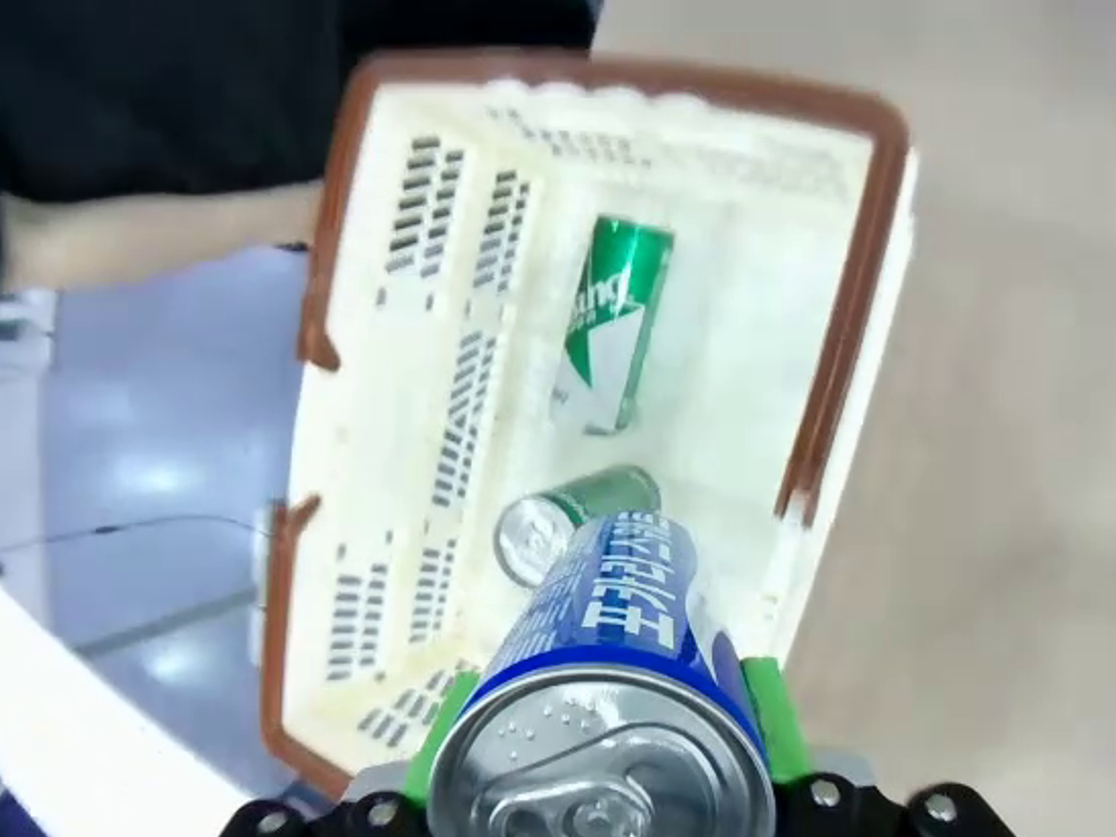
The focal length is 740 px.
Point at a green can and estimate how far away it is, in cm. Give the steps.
Location: (615, 305)
Edges: (586, 429), (636, 224)
Span in the image = sqrt((636 - 586)**2 + (429 - 224)**2) = 211 px
Actual span ~ 12.8 cm
Distance from the camera = focal length * actual span / span in the image = 740 * 12.8 / 211 = 44.9 cm
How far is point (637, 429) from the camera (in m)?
0.488
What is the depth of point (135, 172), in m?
0.481
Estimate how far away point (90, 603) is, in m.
2.408
